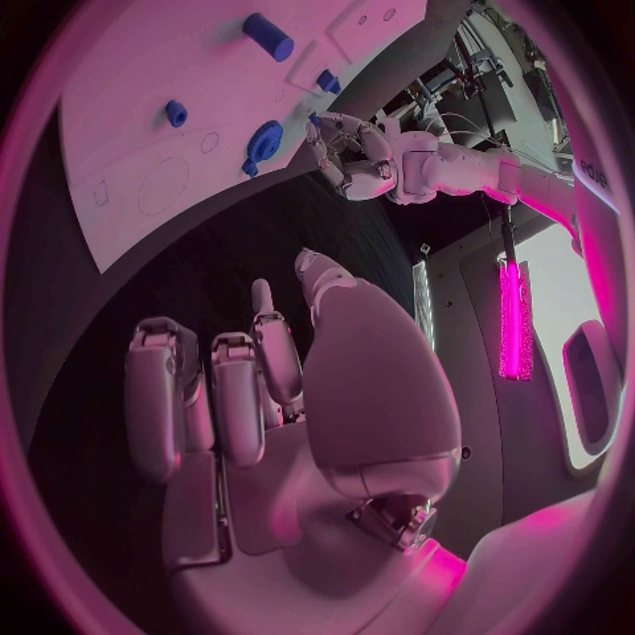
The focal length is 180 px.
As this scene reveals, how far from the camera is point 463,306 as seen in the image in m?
1.515

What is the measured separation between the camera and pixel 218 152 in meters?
0.168

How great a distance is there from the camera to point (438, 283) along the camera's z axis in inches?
77.80

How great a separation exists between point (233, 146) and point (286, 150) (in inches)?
6.58

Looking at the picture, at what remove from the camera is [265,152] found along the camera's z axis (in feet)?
0.719

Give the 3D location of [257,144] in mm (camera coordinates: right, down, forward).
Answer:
(-80, -197, 201)

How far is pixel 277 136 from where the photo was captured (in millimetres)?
212

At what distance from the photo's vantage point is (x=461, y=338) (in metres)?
1.386

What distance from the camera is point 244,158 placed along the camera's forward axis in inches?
8.70

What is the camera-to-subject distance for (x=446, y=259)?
2.055 m

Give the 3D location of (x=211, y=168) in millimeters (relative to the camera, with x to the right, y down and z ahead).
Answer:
(-134, -155, 179)

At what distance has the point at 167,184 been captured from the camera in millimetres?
134

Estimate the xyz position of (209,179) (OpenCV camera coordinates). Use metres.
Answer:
(-0.143, -0.152, 0.193)
